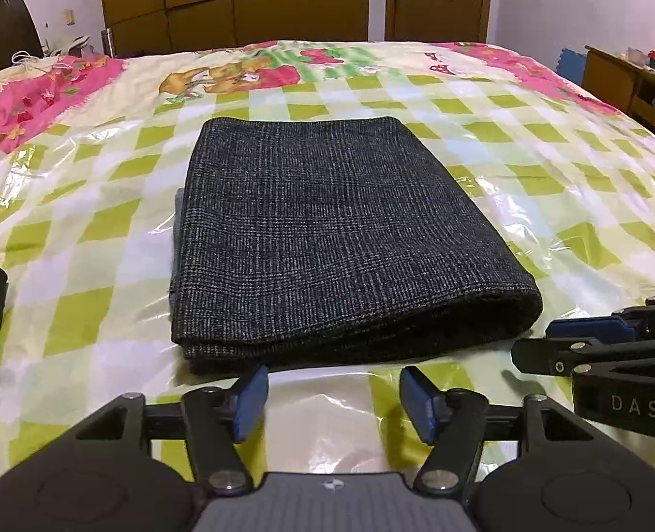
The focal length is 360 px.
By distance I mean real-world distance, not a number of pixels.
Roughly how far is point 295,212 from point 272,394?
0.123 m

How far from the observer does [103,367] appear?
19.5 centimetres

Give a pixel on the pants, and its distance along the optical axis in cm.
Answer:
(345, 248), 22.8 cm

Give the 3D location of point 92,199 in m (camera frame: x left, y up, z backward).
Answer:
(0.257, 0.077, -0.333)

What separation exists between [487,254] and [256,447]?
0.567ft

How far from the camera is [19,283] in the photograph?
25.2 cm

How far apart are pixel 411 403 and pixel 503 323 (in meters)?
0.118

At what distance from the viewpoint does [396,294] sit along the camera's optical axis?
0.190 m

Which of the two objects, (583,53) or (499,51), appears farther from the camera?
(583,53)

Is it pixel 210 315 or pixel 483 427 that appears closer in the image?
pixel 483 427

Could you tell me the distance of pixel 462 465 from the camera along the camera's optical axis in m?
0.062

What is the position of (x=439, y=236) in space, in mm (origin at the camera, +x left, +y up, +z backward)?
(-75, 20, -236)

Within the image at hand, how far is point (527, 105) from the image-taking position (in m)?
0.519

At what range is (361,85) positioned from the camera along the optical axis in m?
0.579

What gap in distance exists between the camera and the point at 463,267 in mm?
197

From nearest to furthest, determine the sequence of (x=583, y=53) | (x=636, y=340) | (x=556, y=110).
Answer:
(x=636, y=340) < (x=556, y=110) < (x=583, y=53)

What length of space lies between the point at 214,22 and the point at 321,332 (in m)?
2.366

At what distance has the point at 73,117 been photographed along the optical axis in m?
0.570
